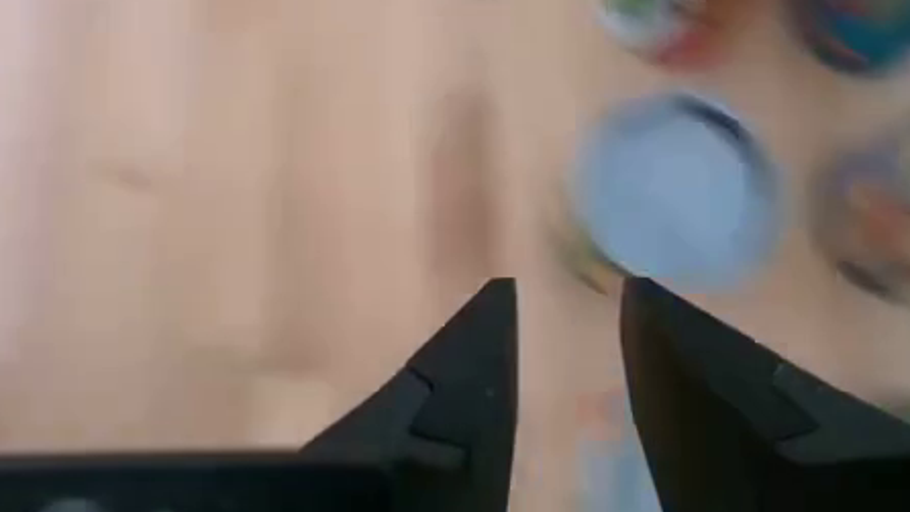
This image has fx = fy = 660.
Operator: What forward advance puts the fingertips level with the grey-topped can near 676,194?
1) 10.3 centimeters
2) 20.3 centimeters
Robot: 1)
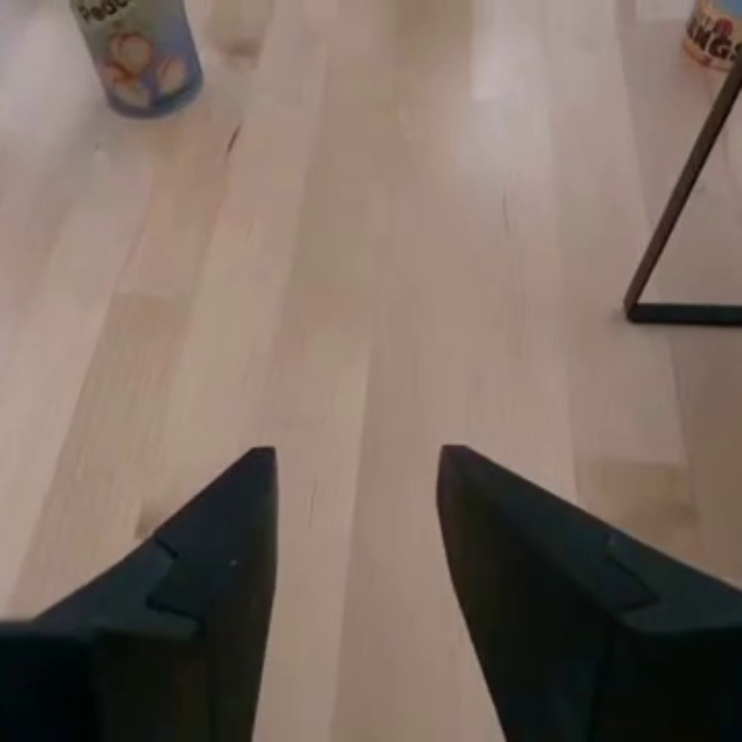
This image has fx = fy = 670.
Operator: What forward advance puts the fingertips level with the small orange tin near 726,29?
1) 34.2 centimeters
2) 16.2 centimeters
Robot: 1)
